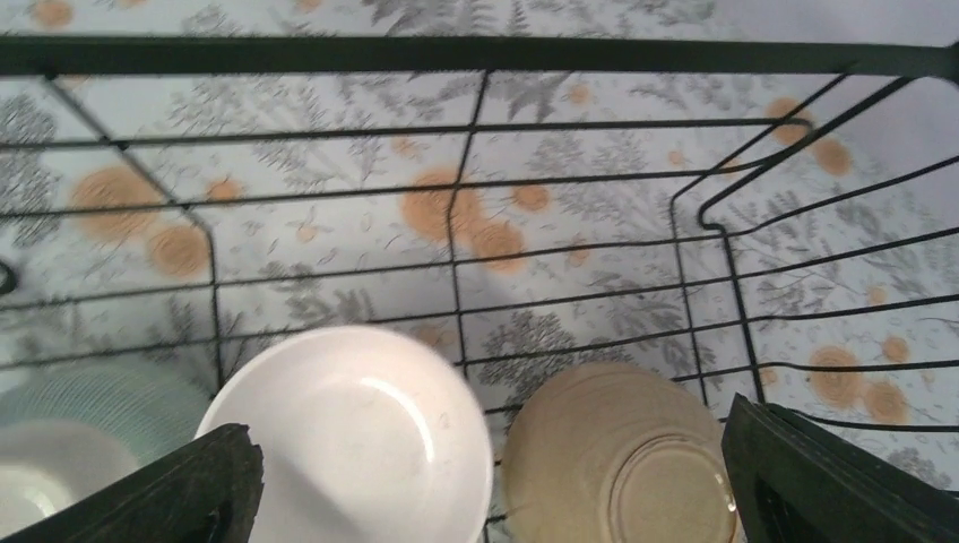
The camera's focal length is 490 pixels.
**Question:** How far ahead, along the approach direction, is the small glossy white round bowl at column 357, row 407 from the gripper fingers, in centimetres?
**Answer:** 10.3 centimetres

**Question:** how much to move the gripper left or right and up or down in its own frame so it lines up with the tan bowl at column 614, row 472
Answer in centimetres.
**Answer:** 4.9 centimetres to the right, then 8.1 centimetres down

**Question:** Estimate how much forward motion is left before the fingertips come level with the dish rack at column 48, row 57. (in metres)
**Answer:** 0.050 metres

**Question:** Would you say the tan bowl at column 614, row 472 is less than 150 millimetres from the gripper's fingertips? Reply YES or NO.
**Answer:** YES

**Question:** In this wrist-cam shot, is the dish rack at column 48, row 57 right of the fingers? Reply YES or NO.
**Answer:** NO

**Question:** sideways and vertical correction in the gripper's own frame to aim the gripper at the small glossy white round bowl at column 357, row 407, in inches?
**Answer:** 2.4 inches to the left, then 3.1 inches down

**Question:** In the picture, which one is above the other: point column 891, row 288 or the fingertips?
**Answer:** point column 891, row 288

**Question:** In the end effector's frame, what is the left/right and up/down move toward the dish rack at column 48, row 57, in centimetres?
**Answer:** 10.6 centimetres to the left, then 6.9 centimetres up

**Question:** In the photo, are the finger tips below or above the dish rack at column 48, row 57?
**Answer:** below

